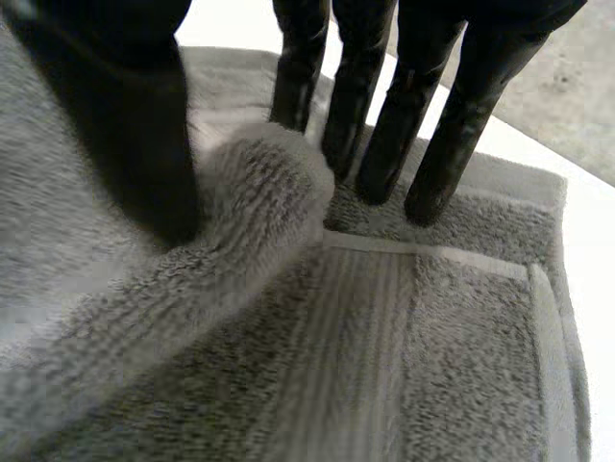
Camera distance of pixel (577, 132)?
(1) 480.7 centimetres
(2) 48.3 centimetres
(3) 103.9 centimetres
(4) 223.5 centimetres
(2) 48.3 centimetres
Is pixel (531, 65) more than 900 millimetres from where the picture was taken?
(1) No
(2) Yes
(1) No
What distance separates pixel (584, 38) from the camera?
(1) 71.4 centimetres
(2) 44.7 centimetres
(2) 44.7 centimetres
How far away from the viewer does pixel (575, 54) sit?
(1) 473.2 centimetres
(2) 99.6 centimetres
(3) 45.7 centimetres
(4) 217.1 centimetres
(3) 45.7 centimetres
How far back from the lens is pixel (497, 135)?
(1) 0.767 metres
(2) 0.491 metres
(2) 0.491 metres
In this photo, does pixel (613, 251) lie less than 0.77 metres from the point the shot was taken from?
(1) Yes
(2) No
(1) Yes
